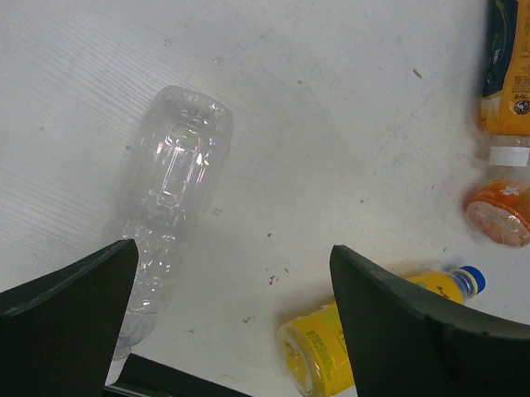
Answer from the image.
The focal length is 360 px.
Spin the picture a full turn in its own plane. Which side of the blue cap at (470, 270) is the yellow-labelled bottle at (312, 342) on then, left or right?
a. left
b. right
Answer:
a
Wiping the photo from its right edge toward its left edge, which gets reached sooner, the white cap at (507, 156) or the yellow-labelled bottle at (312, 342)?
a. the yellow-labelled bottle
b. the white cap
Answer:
b
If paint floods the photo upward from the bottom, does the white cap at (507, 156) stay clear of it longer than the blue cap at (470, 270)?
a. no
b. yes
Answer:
b
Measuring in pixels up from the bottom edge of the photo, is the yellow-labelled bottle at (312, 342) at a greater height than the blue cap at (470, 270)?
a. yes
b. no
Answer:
b
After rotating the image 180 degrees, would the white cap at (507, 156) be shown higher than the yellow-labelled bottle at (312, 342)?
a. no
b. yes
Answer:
a
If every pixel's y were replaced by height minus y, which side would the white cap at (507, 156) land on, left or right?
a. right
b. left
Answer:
a
